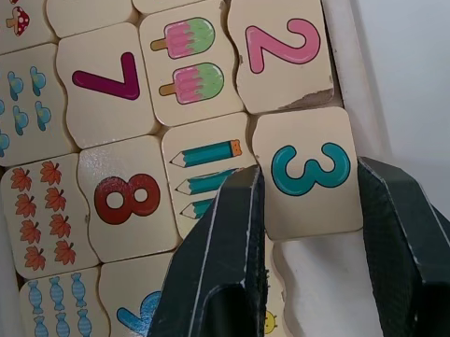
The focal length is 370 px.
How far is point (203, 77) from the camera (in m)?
0.112
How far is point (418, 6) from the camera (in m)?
0.111
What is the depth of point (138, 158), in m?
0.113
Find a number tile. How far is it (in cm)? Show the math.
Location: (304, 150)
Edges: (299, 111), (315, 234)
Size in pixels = sqrt((315 - 299)^2 + (234 - 111)^2) = 124 px
True size ≈ 3.4 cm
Depth = focal length * true size / size in pixels = 370 * 3.4 / 124 = 10.1 cm
